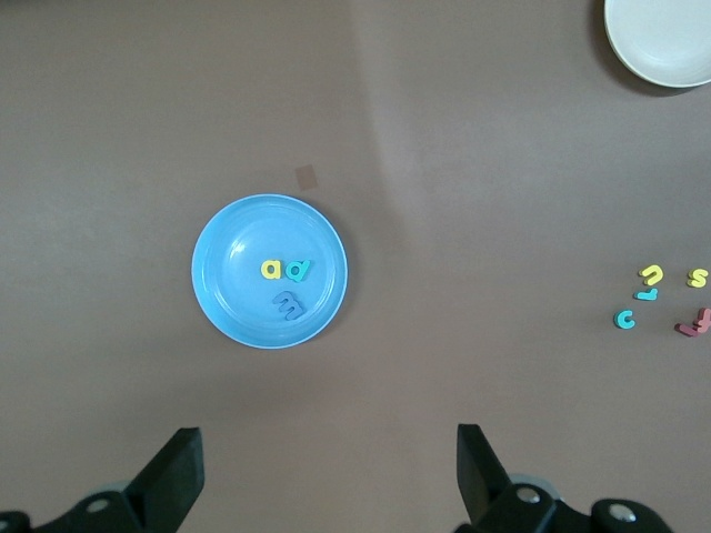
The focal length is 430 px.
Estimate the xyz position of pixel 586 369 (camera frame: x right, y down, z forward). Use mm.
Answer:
(309, 133, 582)

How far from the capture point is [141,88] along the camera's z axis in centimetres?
55.1

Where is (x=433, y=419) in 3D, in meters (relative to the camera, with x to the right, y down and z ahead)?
(0.102, 0.203, 0.588)

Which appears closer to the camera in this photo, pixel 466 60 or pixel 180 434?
pixel 180 434

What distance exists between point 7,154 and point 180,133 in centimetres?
23.0

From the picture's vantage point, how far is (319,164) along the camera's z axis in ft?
1.835

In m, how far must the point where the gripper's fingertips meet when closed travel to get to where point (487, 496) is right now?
0.067

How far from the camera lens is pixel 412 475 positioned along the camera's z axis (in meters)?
0.595

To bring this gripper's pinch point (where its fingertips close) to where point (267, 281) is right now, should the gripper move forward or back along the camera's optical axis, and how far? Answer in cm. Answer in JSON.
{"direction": "forward", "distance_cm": 40.3}

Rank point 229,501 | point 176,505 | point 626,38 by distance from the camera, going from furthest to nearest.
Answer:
point 229,501 > point 626,38 > point 176,505

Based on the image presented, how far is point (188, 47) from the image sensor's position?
546 millimetres

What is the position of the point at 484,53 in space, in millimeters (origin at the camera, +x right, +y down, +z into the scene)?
(161, -279, 547)

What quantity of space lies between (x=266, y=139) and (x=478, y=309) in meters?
0.357

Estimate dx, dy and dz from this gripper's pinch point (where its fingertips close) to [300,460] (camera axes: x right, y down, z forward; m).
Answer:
(-0.071, 0.199, 0.429)

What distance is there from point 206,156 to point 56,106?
0.204 m

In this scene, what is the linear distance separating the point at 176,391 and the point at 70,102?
1.324 feet

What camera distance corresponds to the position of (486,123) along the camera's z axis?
21.84 inches

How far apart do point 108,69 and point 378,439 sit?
60.4 centimetres

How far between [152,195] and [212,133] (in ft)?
0.374

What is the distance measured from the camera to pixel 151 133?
0.556 metres

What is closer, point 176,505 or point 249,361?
point 176,505

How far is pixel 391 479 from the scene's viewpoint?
0.596 m

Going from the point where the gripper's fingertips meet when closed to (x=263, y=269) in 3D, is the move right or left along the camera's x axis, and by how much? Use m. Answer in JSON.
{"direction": "left", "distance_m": 0.114}

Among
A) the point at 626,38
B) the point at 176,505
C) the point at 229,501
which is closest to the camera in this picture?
the point at 176,505

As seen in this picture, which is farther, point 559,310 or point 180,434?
point 559,310

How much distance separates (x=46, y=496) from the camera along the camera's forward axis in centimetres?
59.8

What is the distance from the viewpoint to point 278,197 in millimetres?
543
